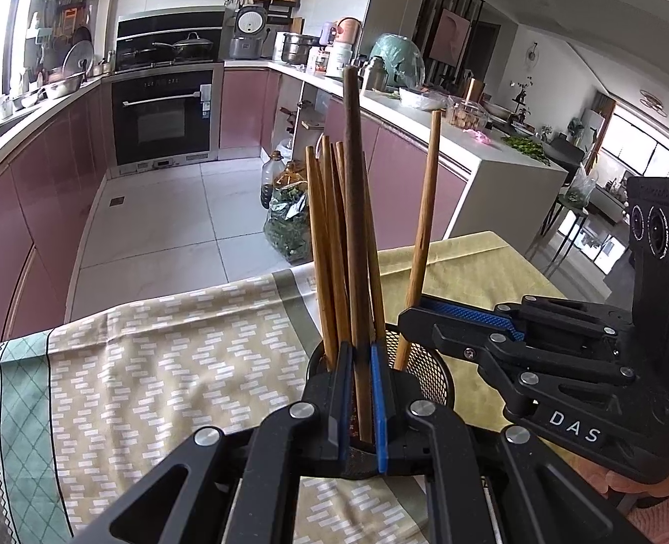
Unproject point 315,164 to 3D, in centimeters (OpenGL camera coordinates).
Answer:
(-1.1, 5.7, -15.9)

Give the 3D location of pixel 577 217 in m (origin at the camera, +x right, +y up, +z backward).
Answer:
(1.801, 0.410, -1.747)

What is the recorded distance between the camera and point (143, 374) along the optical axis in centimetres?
23.1

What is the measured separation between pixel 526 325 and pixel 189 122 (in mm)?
2394

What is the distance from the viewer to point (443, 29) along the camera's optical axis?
2583 mm

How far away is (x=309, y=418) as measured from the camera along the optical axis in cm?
7.7

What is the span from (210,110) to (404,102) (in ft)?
5.174

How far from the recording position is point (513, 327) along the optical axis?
12.7 cm

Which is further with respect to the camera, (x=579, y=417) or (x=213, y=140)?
(x=213, y=140)

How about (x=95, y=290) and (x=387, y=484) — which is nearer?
(x=387, y=484)

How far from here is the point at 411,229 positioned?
36.63 inches

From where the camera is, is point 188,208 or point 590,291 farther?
point 590,291

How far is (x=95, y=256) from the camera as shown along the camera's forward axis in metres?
1.272

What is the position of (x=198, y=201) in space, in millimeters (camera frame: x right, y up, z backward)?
(-853, 434, -1765)

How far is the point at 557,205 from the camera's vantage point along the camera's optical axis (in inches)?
92.72

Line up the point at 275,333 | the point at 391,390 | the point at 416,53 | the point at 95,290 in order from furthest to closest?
the point at 416,53
the point at 95,290
the point at 275,333
the point at 391,390

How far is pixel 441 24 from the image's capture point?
2.529 metres

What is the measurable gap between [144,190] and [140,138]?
42.6cm

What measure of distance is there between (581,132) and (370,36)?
6326 millimetres

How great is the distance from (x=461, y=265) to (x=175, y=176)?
7.050 feet

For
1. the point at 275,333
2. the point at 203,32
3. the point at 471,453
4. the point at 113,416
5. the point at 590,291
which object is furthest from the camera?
the point at 590,291

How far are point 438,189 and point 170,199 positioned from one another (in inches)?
65.34

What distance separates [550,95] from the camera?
3.780 m
